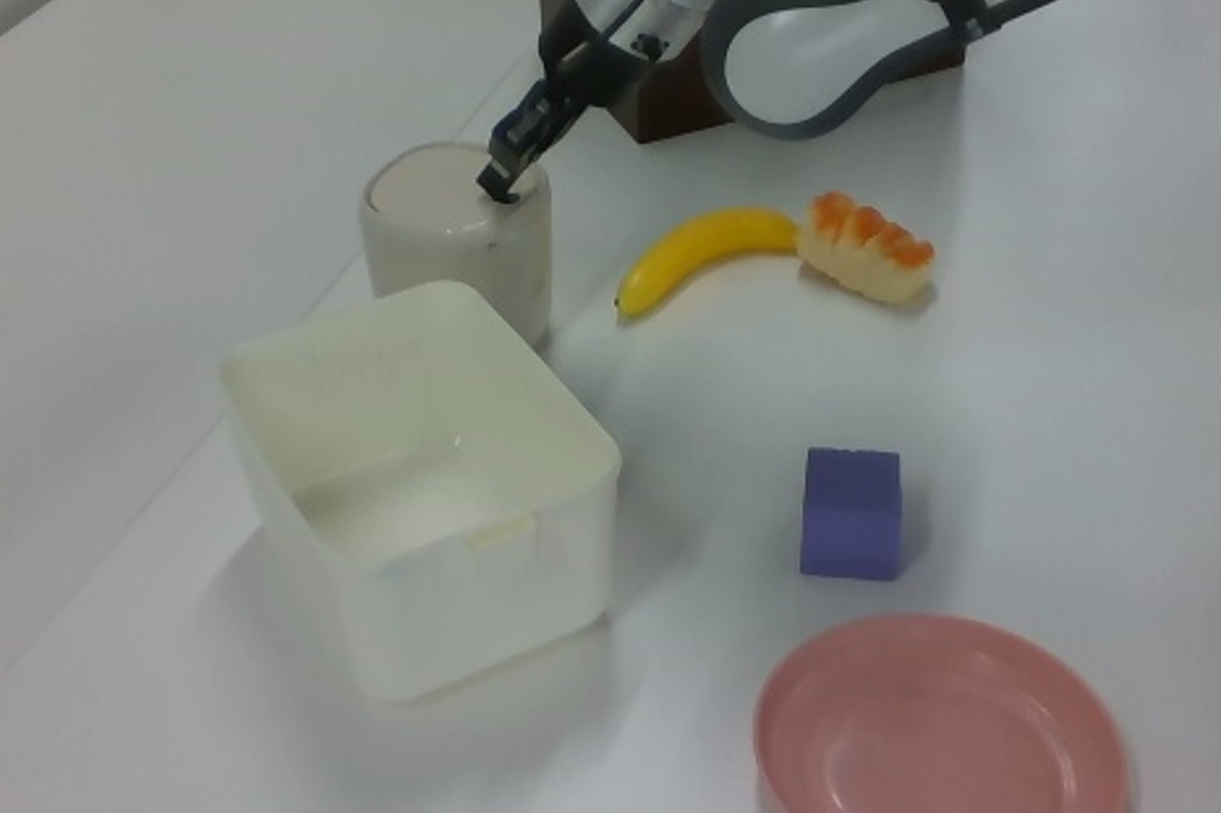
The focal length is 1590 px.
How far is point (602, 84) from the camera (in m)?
1.04
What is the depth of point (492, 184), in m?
1.15
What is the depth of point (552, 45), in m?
1.04
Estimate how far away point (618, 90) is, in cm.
104.8
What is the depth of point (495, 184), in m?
1.14
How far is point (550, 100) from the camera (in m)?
1.06
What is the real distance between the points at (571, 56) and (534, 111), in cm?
4.8
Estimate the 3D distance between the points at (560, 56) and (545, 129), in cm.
5.9
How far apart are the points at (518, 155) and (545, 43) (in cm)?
7.6
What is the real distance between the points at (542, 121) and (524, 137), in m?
0.02
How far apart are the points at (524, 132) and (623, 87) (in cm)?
7.2
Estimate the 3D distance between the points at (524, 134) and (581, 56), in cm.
6.7
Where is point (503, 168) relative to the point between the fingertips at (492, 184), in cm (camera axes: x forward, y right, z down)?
-2.8, 0.8, -0.8
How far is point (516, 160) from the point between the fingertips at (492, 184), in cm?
8.7
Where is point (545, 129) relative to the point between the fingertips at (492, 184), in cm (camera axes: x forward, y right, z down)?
-8.4, 3.7, -2.8
